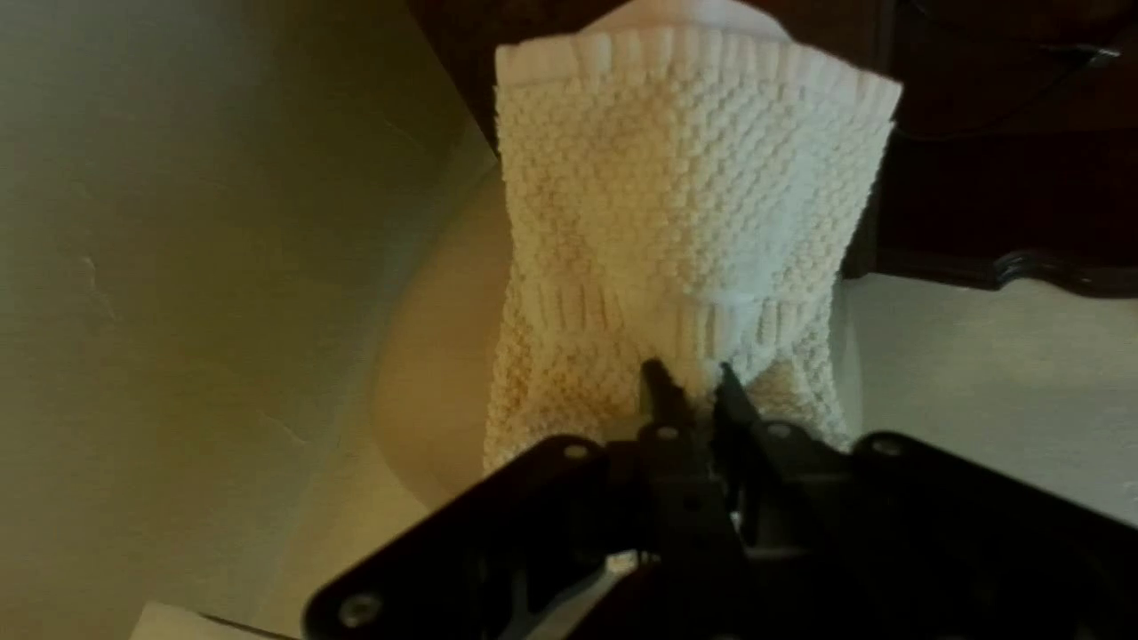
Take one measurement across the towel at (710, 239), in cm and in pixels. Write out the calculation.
True size ≈ 8.4 cm
Edges: (510, 233), (848, 244)
Apparent size = √((848 - 510)² + (244 - 233)²) = 338 px
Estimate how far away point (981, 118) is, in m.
0.46
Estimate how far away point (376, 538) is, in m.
0.51
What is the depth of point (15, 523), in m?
0.35
